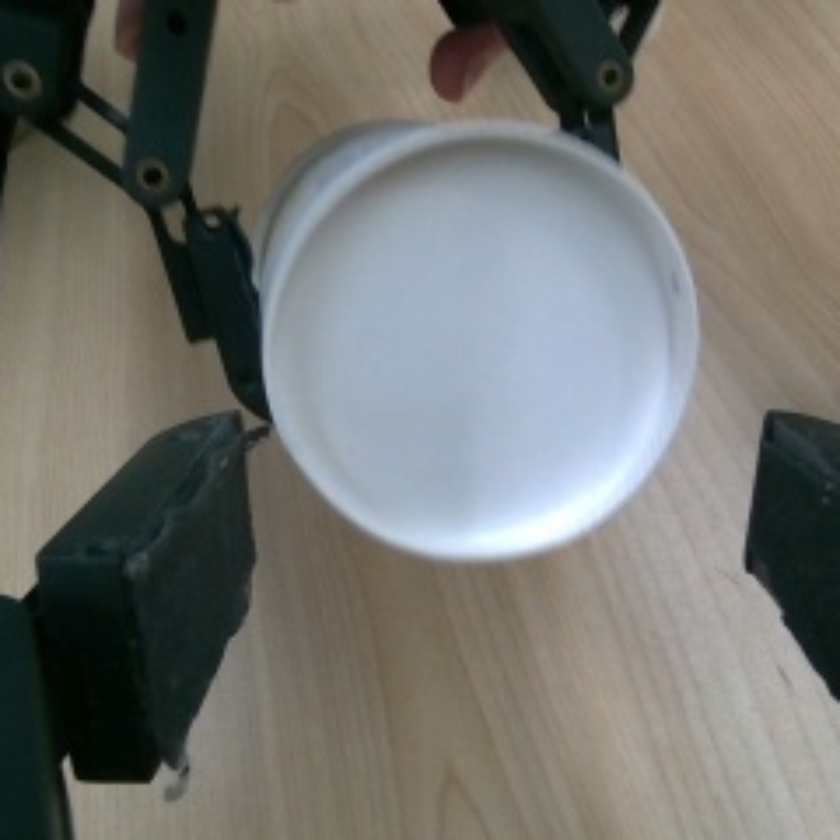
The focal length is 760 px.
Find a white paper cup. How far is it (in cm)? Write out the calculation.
Position in the image: (481, 344)
Endpoints: (262, 346), (699, 333)
Apparent size = √((699 - 262)² + (346 - 333)²) = 437 px
Real size ≈ 6.5 cm
Depth = focal length × real size / apparent size = 760 × 6.5 / 437 = 11.3 cm
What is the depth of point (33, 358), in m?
0.269
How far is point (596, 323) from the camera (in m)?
0.116
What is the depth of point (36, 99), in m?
0.127
